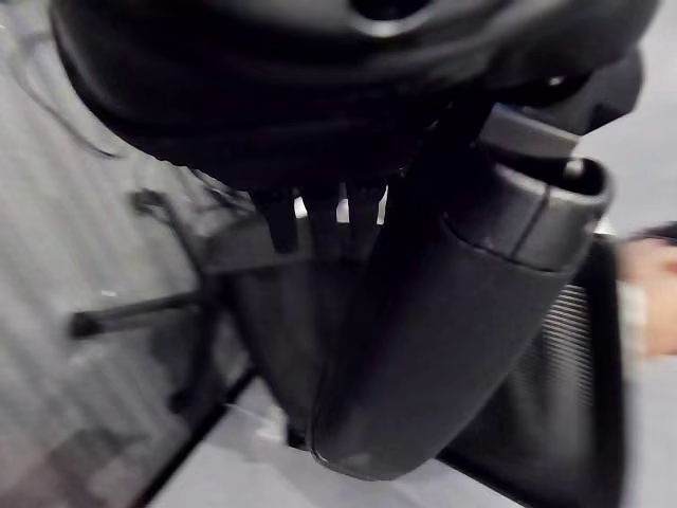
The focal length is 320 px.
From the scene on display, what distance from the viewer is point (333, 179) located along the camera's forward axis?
83mm

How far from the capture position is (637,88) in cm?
6.3

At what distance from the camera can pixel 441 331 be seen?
83 mm

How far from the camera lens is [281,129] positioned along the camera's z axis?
0.06 metres

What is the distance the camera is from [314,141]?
6.7 centimetres

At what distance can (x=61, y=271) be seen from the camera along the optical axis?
68.0 centimetres

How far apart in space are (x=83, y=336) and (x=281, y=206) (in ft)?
2.83

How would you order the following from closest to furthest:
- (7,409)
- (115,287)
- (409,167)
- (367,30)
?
(367,30) < (409,167) < (7,409) < (115,287)

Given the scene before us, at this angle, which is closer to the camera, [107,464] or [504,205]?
[504,205]

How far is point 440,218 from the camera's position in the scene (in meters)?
0.07

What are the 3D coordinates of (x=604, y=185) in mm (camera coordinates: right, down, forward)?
(51, -16, 65)

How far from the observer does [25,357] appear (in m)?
0.64

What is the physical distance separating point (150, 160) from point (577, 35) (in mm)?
980

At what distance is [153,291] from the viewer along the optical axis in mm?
864

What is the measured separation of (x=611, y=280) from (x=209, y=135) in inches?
8.96

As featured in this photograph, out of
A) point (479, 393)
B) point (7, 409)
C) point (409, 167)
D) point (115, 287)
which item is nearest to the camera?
point (409, 167)

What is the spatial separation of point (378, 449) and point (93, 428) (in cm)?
92.0

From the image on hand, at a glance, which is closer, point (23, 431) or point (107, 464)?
point (23, 431)

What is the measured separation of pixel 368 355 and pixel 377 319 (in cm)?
1.5

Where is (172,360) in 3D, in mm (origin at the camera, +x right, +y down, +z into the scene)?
(-524, 273, 936)

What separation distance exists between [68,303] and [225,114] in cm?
87.8

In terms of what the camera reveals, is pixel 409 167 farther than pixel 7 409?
No

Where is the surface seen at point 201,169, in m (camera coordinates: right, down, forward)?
(-0.034, -0.022, 0.073)
